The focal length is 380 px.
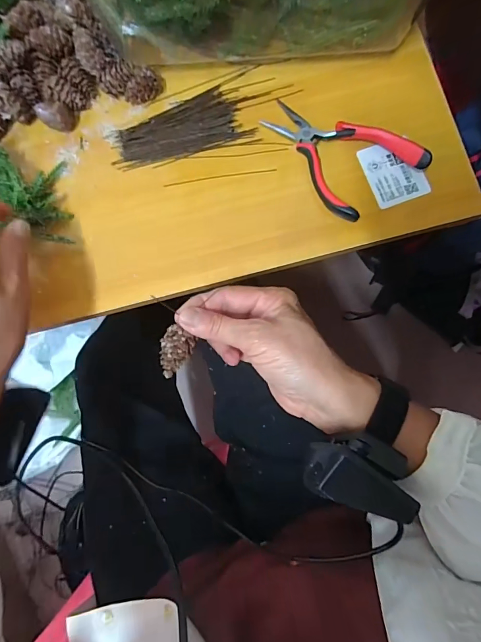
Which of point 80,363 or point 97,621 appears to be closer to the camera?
point 97,621

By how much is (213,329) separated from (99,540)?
11.82 inches

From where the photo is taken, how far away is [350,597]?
26.3cm

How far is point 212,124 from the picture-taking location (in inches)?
13.76

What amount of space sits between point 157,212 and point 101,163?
0.070 meters

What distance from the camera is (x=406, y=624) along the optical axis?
220mm

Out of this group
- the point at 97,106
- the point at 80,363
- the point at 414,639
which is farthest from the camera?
the point at 80,363

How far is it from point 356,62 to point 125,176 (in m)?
0.241

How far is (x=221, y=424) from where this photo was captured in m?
0.442

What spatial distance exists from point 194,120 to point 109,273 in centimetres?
16.1

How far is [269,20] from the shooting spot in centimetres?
34.0

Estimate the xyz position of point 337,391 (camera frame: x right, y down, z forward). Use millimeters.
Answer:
(62, 45, 242)

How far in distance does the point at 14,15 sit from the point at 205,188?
214mm

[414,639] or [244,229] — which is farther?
[244,229]

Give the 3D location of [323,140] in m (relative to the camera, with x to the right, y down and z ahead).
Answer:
(0.075, -0.164, 0.344)

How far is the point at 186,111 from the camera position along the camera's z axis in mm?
352

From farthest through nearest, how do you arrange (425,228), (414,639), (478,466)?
(425,228)
(478,466)
(414,639)

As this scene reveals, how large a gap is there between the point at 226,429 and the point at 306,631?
7.89 inches

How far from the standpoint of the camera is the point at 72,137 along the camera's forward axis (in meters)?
0.354

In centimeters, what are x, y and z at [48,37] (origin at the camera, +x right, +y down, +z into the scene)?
(-16.5, -24.4, 32.7)

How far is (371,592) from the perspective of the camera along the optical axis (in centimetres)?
25.8

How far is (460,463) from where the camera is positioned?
0.239 metres

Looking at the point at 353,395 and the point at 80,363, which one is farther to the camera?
the point at 80,363
